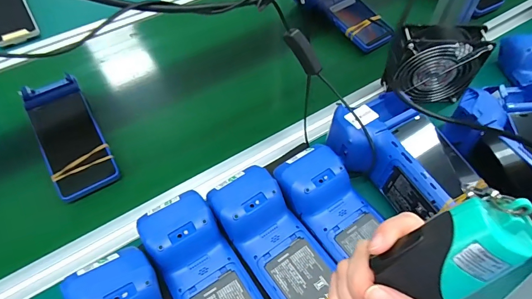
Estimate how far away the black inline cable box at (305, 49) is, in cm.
40.0
